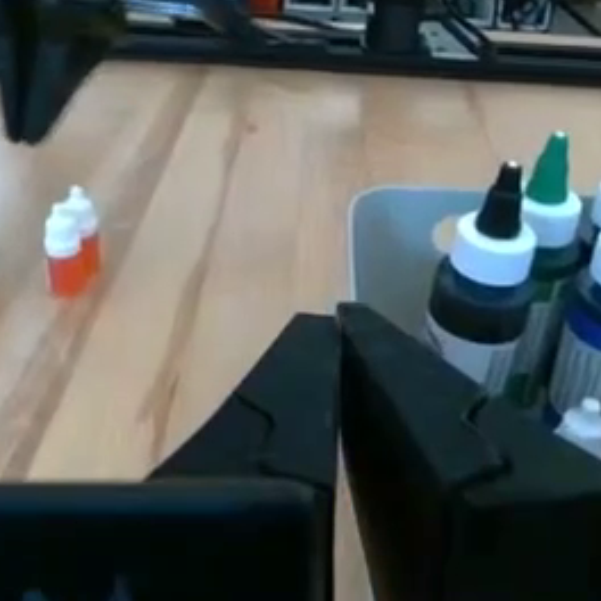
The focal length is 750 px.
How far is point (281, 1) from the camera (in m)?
2.402
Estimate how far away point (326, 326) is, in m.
0.097
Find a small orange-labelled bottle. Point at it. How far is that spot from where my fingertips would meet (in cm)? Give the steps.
Where the fingertips would meet: at (338, 334), depth ≈ 10.9 cm
Small orange-labelled bottle: at (60, 237), depth ≈ 36.4 cm
Forward = object depth − fingertip depth = 36.4 − 10.9 = 25.5 cm
Right of the fingertips ≈ -11.1 cm
Down from the fingertips ≈ -0.4 cm
Total distance = √(forward² + right² + down²) = √(25.5² + (-11.1)² + (-0.4)²) = 27.8 cm
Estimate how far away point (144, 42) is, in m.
0.710
